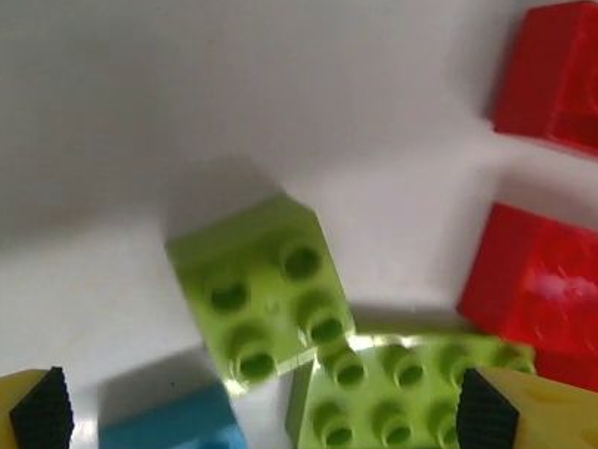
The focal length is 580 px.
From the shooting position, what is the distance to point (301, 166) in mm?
139

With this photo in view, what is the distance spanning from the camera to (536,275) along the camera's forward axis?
5.78 inches

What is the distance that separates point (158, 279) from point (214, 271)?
0.022 metres

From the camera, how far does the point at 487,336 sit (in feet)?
0.525

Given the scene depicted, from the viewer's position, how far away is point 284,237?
0.395 feet

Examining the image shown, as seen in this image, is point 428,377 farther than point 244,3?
Yes

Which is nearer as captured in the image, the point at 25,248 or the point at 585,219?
the point at 25,248

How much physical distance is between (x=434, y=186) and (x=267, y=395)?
6.8 cm

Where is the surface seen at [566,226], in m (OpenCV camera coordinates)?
(0.065, 0.000, 0.147)

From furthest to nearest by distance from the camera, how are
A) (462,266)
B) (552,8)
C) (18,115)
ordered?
(462,266)
(552,8)
(18,115)

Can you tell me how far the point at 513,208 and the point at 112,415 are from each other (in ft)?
0.366

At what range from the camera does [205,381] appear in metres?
0.144

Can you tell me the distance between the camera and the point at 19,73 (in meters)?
0.113

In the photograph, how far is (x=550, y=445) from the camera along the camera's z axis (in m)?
0.071

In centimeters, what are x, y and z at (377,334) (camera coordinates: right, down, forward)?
(1.9, 2.7, 14.6)

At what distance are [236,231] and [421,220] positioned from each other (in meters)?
0.052

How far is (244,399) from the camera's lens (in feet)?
0.486

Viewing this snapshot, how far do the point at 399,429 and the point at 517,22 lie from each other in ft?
0.351

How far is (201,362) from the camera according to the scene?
0.142 metres

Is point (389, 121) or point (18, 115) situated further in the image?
point (389, 121)

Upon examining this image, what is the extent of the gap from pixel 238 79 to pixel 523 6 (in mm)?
77

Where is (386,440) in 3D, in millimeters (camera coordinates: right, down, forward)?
(21, 53, 150)

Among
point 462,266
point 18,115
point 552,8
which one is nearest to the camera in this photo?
point 18,115
